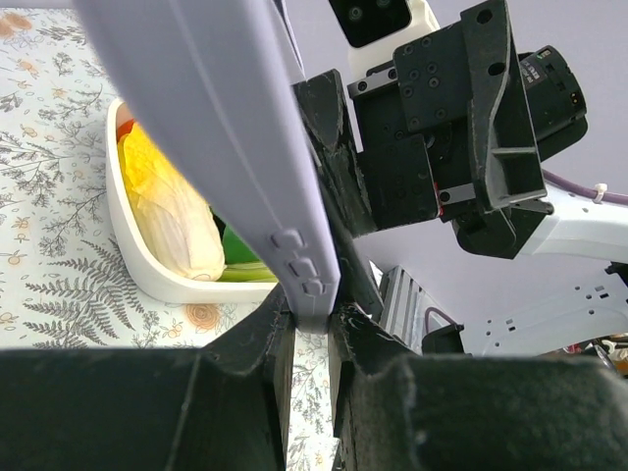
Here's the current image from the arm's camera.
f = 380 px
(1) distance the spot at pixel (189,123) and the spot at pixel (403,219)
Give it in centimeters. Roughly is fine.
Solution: 19 cm
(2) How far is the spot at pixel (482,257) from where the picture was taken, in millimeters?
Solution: 804 mm
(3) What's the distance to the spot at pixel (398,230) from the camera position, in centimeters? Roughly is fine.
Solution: 82 cm
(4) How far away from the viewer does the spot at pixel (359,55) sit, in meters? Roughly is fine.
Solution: 0.23 m
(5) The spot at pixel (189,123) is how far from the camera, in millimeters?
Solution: 50 mm
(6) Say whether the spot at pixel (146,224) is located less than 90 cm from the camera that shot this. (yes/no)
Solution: yes
